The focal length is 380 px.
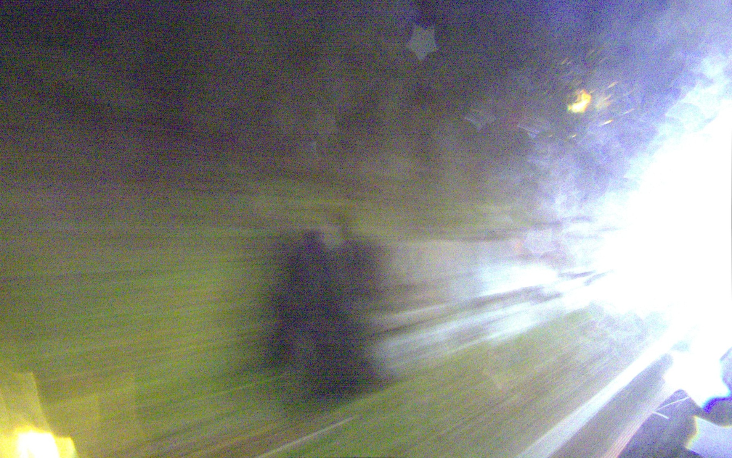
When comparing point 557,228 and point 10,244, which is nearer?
point 10,244

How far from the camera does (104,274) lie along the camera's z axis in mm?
3345

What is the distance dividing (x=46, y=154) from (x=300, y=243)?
8.72 ft

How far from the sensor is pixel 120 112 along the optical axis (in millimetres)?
4791

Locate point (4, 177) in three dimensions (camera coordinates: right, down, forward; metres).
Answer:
(-3.17, -0.40, 3.36)

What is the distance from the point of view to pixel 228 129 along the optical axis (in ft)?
18.9

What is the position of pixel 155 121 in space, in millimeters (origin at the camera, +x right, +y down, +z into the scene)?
(-2762, -1334, 5087)

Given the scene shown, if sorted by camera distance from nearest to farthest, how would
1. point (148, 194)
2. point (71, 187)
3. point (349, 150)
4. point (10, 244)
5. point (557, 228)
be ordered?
point (10, 244) → point (71, 187) → point (148, 194) → point (557, 228) → point (349, 150)

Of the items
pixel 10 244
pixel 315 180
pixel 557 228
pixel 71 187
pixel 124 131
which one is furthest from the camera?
pixel 315 180

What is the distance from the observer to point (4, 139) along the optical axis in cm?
355

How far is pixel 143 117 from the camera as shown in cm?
499

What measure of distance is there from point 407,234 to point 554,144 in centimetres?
1208

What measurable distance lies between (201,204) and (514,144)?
9412mm

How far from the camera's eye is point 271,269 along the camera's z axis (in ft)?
14.3

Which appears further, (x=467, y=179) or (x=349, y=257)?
(x=467, y=179)

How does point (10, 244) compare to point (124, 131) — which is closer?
point (10, 244)

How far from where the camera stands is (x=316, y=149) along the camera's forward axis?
21.3 ft

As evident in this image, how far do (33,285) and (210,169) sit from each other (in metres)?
2.44

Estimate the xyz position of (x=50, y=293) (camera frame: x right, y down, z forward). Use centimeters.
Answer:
(-242, 51, 295)

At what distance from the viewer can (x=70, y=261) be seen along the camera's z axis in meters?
3.27

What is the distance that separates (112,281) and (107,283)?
0.05 meters

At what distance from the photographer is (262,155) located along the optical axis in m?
5.82

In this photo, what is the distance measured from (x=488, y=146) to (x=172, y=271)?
29.0 feet
